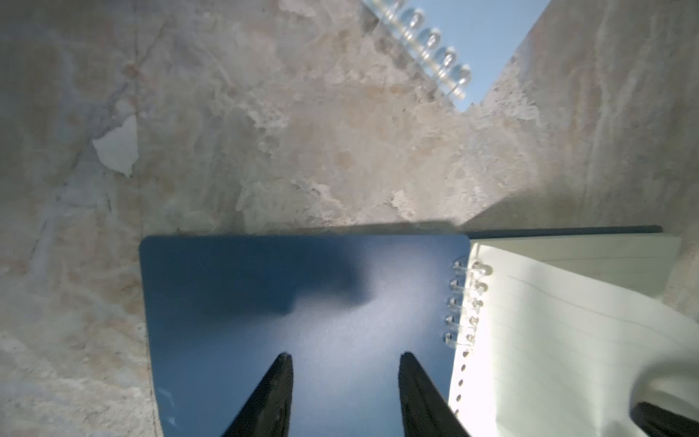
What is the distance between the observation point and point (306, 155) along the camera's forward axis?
108 mm

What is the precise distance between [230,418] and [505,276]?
0.535 ft

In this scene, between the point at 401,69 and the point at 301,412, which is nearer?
the point at 401,69

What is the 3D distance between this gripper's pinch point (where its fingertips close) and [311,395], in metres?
0.056

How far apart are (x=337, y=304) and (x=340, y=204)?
0.158 ft

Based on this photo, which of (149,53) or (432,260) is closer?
(149,53)

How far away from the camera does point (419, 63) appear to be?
10.8 centimetres

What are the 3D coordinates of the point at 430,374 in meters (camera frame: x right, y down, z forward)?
(0.050, 0.084, 0.144)

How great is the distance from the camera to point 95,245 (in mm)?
101

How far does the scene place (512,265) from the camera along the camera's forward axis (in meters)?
0.134

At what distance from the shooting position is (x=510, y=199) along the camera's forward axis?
0.130 m

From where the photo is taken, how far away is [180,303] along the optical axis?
110mm

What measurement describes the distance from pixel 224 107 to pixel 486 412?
21.7cm

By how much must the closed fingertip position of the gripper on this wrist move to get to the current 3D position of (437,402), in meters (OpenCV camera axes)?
(0.026, -0.003, -0.027)

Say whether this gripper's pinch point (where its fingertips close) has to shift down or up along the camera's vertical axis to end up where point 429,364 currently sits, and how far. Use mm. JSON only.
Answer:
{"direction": "down", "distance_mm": 27}

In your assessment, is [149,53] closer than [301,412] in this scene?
Yes

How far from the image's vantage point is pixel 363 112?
108 millimetres

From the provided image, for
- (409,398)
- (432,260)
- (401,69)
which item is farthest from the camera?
(432,260)

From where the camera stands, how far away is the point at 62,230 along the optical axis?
9.8 centimetres

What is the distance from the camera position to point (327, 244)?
0.117 metres

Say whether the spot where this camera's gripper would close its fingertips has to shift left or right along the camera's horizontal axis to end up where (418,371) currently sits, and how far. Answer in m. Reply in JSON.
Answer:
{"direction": "right", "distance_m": 0.024}

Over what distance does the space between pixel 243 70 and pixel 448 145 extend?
0.312 feet

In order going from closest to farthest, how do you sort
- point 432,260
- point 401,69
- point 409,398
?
point 409,398 → point 401,69 → point 432,260

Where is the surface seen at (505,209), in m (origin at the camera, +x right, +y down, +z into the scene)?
(0.086, -0.006, 0.131)

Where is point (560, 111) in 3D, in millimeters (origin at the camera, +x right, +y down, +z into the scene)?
(110, -53, 125)

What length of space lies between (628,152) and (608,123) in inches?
0.89
